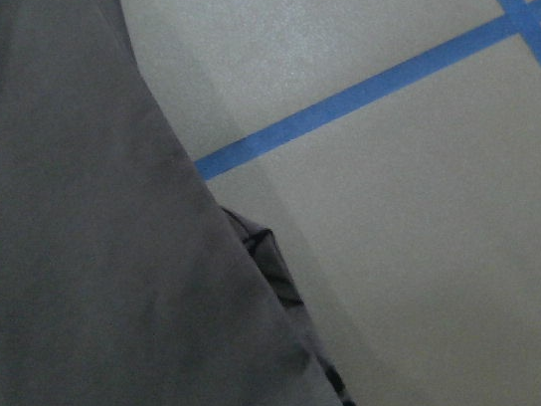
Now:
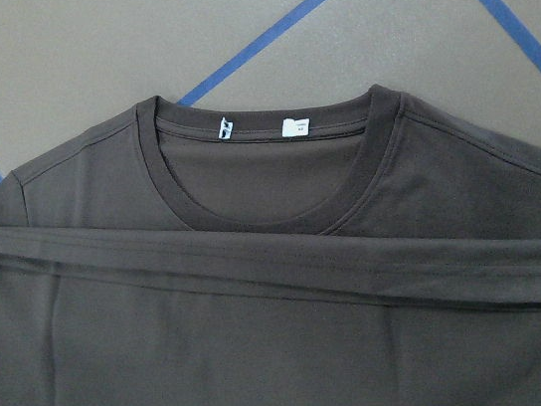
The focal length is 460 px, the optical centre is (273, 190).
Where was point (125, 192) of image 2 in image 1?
out of view
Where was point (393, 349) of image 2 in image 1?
out of view
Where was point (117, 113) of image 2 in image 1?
out of view
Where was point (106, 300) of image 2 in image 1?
out of view
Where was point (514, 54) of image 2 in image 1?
out of view
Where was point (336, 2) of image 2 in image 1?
[373, 116]
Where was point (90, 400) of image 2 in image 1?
out of view
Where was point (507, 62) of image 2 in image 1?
out of view
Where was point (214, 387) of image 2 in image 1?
out of view
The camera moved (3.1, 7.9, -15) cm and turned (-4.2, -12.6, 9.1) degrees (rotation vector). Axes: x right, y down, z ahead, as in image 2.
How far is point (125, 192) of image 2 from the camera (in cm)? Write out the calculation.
In image 1: out of view, so can't triangulate
Depth by eye ≈ 36.1 cm
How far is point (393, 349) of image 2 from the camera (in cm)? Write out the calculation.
In image 1: out of view, so can't triangulate
Depth by eye ≈ 28.6 cm
